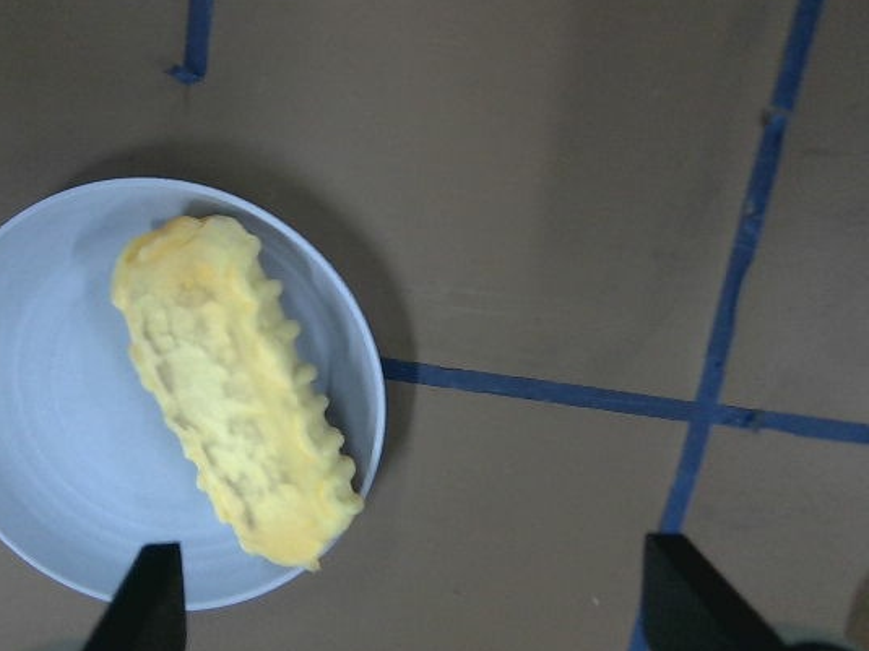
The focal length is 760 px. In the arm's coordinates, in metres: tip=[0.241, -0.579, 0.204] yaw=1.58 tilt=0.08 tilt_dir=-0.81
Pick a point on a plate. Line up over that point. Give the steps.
Plate: at (62, 452)
Going straight down, the gripper lands at: (401, 342)
Gap right in the picture ≈ -0.160 m
Gap up in the picture ≈ -0.051 m
Picture right, in the arm's axes = (cos(yaw), sin(yaw)) = (cos(1.58), sin(1.58)) = (-0.009, 1.000)
Picture up, in the arm's axes = (-sin(yaw), cos(yaw)) = (-1.000, -0.009)
Move = gap right · picture right + gap up · picture up = -0.160 · (-0.009, 1.000) + (-0.051) · (-1.000, -0.009) = (0.052, -0.160) m
New position = tip + move = (0.241, -0.579) + (0.052, -0.160) = (0.293, -0.739) m
Distance to move = √(0.052² + (-0.160)²) = 0.168 m
Lined up already (within 0.02 m)? 0.168 ≥ 0.02, so no
